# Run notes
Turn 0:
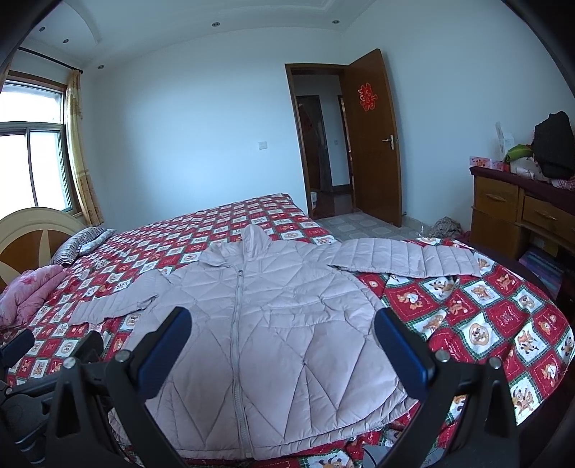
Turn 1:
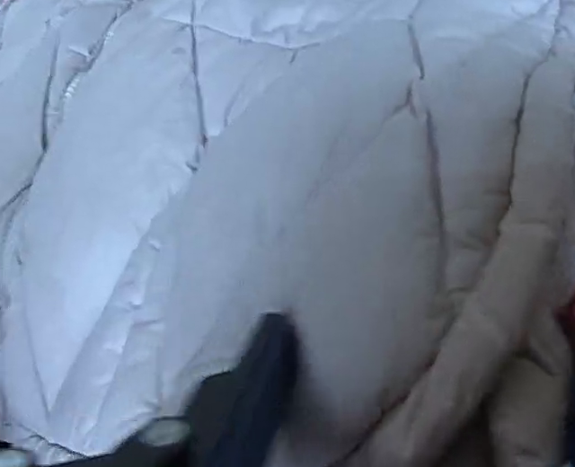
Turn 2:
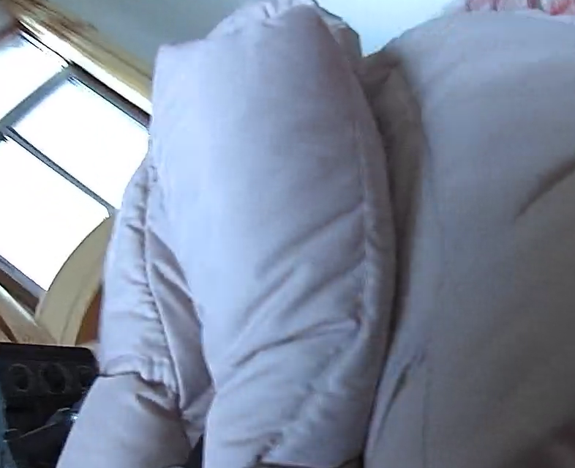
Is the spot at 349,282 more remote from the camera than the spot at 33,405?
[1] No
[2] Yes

1

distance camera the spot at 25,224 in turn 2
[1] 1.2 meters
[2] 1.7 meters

2

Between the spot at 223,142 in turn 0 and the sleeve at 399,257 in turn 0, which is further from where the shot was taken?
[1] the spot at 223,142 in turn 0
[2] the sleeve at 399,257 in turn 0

1

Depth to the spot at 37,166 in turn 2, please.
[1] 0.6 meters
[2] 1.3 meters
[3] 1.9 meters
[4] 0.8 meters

3

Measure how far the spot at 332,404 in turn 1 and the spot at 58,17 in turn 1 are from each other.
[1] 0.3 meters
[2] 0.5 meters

1

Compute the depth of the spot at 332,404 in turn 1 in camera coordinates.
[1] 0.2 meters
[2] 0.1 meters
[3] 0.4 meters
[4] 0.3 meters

2

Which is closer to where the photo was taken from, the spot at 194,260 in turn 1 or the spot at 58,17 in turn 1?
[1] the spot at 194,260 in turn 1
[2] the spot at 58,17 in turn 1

1

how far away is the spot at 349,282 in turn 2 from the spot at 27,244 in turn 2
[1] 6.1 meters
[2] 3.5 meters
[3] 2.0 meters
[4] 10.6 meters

3

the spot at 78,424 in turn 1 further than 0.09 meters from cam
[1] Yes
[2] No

1

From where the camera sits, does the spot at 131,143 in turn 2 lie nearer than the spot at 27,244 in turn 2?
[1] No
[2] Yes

1

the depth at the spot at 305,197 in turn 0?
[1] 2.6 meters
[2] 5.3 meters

1

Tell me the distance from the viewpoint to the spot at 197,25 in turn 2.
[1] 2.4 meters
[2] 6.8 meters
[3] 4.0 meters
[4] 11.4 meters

1

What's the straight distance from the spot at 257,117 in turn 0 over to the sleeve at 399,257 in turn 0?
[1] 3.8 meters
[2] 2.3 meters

2

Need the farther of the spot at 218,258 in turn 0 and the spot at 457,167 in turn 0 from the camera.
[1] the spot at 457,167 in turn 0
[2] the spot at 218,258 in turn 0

1

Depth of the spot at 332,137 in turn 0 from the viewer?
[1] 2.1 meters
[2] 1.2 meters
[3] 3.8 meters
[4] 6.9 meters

3

